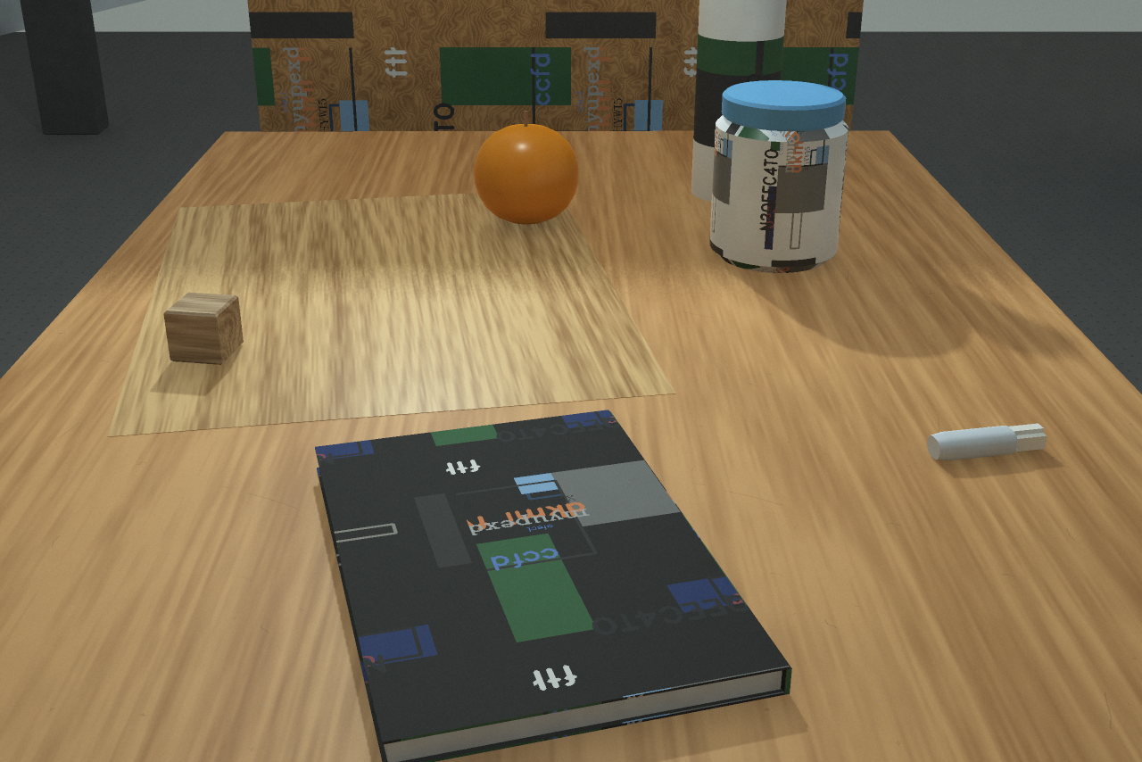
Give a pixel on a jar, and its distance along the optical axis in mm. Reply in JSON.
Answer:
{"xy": [778, 175], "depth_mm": 768}

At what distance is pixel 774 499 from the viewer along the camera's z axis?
1.804 ft

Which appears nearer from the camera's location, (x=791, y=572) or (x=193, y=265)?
(x=791, y=572)

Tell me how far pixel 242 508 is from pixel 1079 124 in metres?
3.755

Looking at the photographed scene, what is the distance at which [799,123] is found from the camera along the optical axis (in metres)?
0.758

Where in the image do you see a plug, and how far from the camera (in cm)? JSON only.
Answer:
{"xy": [986, 442], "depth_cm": 57.8}

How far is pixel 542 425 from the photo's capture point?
587mm

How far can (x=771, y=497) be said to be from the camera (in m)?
0.551

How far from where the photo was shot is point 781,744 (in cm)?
41.1

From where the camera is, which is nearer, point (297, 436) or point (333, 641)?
point (333, 641)

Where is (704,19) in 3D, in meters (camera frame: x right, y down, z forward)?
(0.092, -0.249, 0.890)

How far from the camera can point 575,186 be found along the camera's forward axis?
2.852 feet

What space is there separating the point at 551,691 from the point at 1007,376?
0.352 m

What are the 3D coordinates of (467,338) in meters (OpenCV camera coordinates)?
(-0.056, -0.023, 0.705)

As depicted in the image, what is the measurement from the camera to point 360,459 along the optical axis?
557 mm

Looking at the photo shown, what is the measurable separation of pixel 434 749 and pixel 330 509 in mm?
143

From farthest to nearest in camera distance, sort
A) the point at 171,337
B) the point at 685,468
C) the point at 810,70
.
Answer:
1. the point at 810,70
2. the point at 171,337
3. the point at 685,468

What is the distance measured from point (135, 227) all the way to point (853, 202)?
2.334 meters

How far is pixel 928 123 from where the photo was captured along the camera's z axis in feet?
12.549
